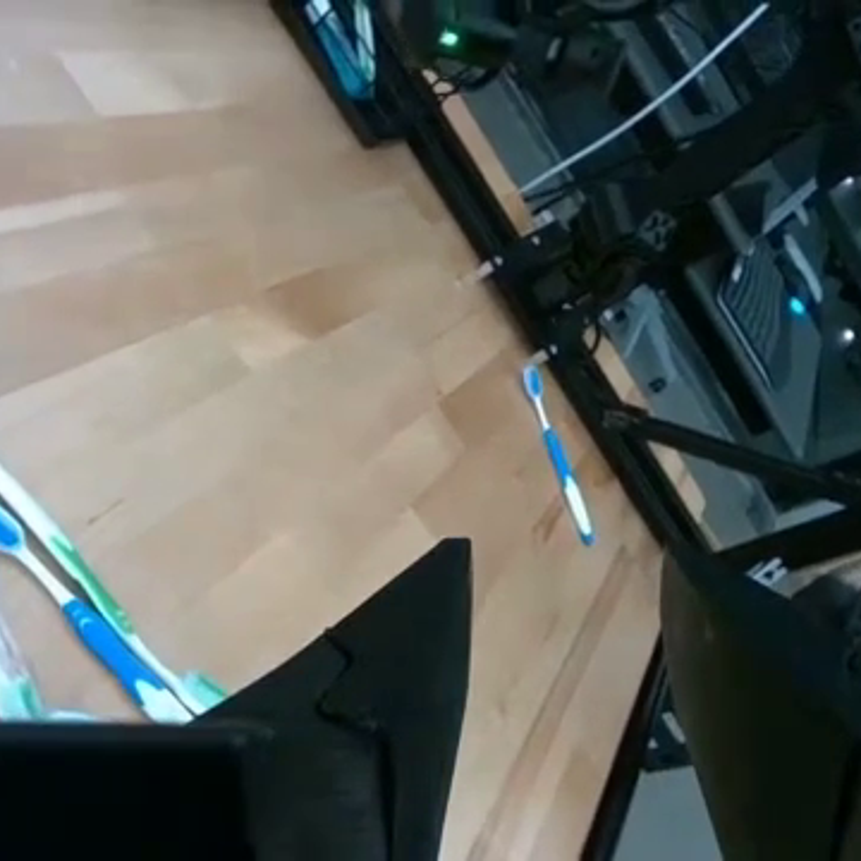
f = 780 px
how do i move the hand so it points straight at the green toothbrush @ <190, 689>, left/right and up/down
[1] 17 cm right, then 20 cm up
[2] 17 cm left, then 20 cm down
[3] 17 cm left, then 20 cm up
[4] 17 cm right, then 20 cm down
Answer: 2
How far is it, along the gripper's heading, from the fingertips to the green toothbrush @ <190, 689>?
[1] 11 cm
[2] 23 cm
Answer: 2
